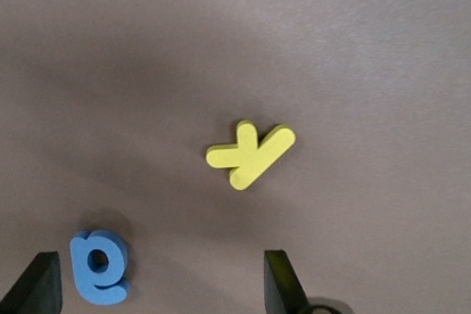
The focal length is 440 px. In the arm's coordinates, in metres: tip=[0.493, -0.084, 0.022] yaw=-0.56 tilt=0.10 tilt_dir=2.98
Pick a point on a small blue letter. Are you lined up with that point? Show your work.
Small blue letter: at (100, 264)
Going straight down, the gripper lands at: (172, 230)
Error right in the image ≈ -0.033 m
Error up in the image ≈ -0.017 m
Image right, in the arm's axes = (cos(yaw), sin(yaw)) = (cos(-0.56), sin(-0.56)) = (0.847, -0.531)
Image up, in the arm's axes = (-sin(yaw), cos(yaw)) = (0.531, 0.847)
Move = error right × image right + error up × image up = -0.033 × (0.847, -0.531) + (-0.017) × (0.531, 0.847) = (-0.037, 0.003) m
Target = tip + move = (0.493, -0.084) + (-0.037, 0.003) = (0.456, -0.081) m
Distance to move = √((-0.037)² + 0.003²) = 0.037 m
Lined up (within 0.02 m)? 0.037 ≥ 0.02, so no
